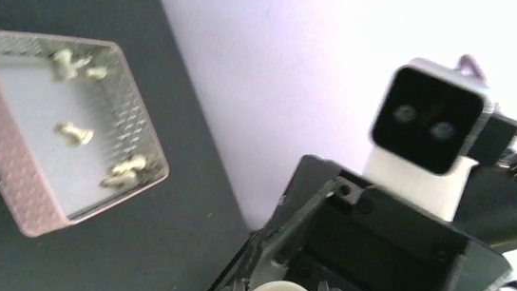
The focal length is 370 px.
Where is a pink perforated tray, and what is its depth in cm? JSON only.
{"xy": [31, 203], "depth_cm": 31.4}
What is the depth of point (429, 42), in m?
0.62
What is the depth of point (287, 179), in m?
0.75
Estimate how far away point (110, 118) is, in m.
0.46
